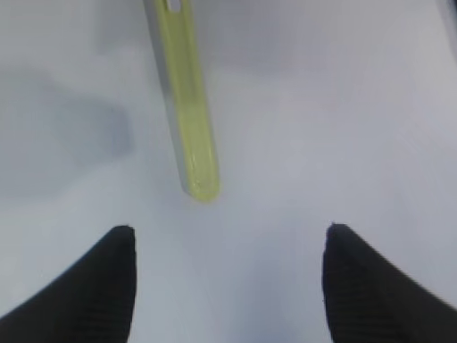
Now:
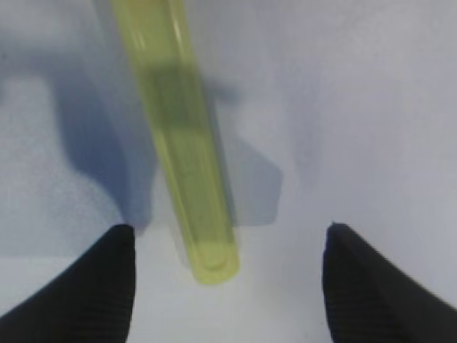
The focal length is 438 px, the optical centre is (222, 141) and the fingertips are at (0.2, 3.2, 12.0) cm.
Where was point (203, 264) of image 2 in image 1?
[194, 180]
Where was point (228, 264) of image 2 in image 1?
[213, 183]
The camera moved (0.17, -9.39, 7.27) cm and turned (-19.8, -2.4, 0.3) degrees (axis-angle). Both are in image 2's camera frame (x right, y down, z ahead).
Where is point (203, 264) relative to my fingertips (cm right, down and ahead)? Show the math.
Same point in image 1: (194, 180)
Lens distortion: small
Corrected for the turn = (194, 180) rotated by (19.8, 2.4, -0.3) degrees = (212, 26)
Disparity in y = 26 − 264 = -238 px
Pixels from centre = 26 − 141 = -115 px
Depth = (focal length × move down − pixels from centre × move ahead) / disparity = (438 × (-9.39) − (-115) × 7.27) / (-238) = (-4112.82 − (-836.05)) / (-238) = -3276.77 / (-238) = 13.8 cm
Right of the camera = (x − centre x) × depth / focal length = (203 − 222) × 13.8 / 438 = -0.6 cm
Down from the camera = (y − centre y) × depth / focal length = (264 − 141) × 13.8 / 438 = 3.9 cm
Offset = (right, down, depth) − fingertips = (-0.6, 3.9, 13.8) − (0.2, 3.2, 12.0) = (-0.8, 0.7, 1.8) cm
If I closed now, would that point be between the fingertips? maybe
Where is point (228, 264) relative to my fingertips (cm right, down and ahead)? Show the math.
Same point in image 1: (213, 183)
Lens distortion: small
Corrected for the turn = (213, 183) rotated by (19.8, 2.4, -0.3) degrees = (231, 29)
Disparity in y = 29 − 264 = -235 px
Pixels from centre = 29 − 141 = -112 px
Depth = (focal length × move down − pixels from centre × move ahead) / disparity = (438 × (-9.39) − (-112) × 7.27) / (-235) = (-4112.82 − (-814.24)) / (-235) = -3298.58 / (-235) = 14.0 cm
Right of the camera = (x − centre x) × depth / focal length = (228 − 222) × 14.0 / 438 = 0.2 cm
Down from the camera = (y − centre y) × depth / focal length = (264 − 141) × 14.0 / 438 = 3.9 cm
Offset = (right, down, depth) − fingertips = (0.2, 3.9, 14.0) − (0.2, 3.2, 12.0) = (0.0, 0.7, 2.0) cm
If I closed now, would that point be between the fingertips? no
